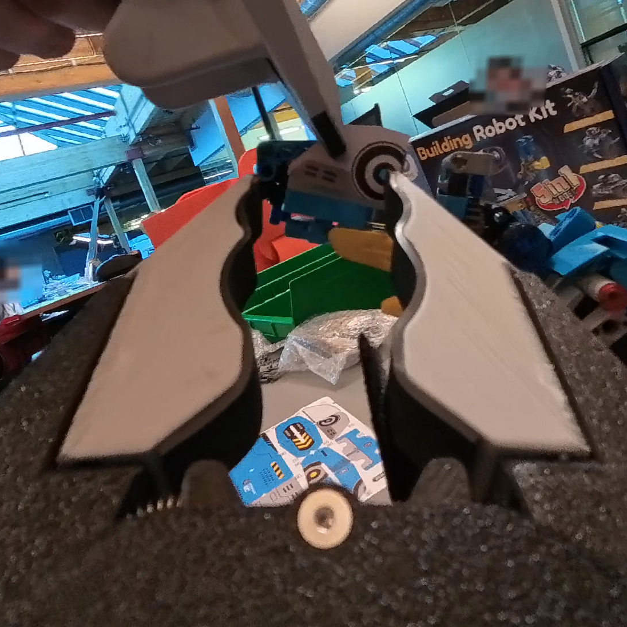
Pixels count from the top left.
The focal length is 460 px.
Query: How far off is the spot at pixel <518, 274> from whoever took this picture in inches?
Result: It's roughly 3.6 inches from the lens.
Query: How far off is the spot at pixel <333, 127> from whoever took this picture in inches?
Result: It's roughly 5.6 inches from the lens.
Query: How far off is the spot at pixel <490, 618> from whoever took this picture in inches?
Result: It's roughly 2.0 inches from the lens.
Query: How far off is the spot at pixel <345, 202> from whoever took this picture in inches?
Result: It's roughly 6.2 inches from the lens.
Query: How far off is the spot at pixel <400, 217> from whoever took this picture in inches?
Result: It's roughly 4.5 inches from the lens.
